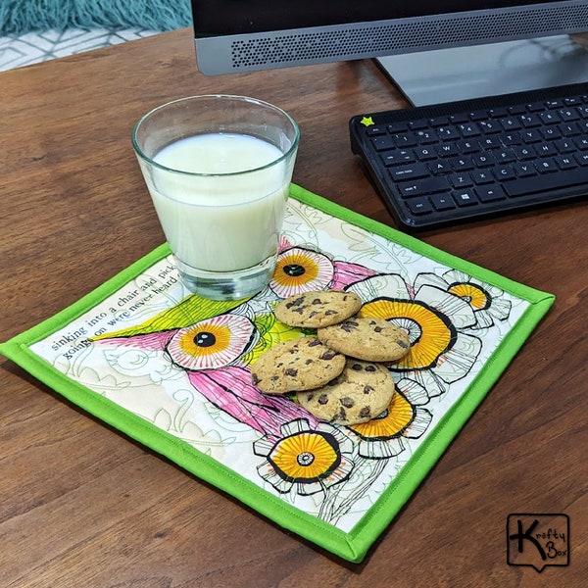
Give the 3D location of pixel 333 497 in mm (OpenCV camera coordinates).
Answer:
(22, 115, 398)

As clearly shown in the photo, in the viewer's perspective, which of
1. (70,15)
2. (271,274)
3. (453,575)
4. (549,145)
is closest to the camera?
(453,575)

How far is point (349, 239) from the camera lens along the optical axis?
59cm

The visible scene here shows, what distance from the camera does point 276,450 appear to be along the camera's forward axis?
0.42 metres

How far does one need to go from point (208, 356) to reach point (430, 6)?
440mm

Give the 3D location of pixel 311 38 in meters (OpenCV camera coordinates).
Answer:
(0.02, -0.25, 0.68)

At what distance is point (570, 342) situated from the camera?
503mm

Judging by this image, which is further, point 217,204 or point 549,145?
point 549,145

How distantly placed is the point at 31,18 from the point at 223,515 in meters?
1.36

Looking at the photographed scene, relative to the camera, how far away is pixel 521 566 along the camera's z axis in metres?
0.38

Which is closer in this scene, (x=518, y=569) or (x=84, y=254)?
(x=518, y=569)

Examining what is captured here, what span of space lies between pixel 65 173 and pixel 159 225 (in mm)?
130

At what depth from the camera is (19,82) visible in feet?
2.61

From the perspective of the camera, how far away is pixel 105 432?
0.44 m

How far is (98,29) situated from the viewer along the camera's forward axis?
4.83 feet

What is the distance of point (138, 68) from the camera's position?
0.83m

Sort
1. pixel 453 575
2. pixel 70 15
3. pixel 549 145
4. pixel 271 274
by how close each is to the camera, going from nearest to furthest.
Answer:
pixel 453 575 < pixel 271 274 < pixel 549 145 < pixel 70 15

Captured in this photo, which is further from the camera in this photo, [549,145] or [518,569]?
[549,145]

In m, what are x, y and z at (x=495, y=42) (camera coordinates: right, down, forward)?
(0.21, -0.27, 0.74)

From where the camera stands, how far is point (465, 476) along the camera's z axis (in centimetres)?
42

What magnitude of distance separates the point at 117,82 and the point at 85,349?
423mm

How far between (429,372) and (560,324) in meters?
0.12

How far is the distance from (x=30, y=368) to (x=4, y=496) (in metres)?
0.09
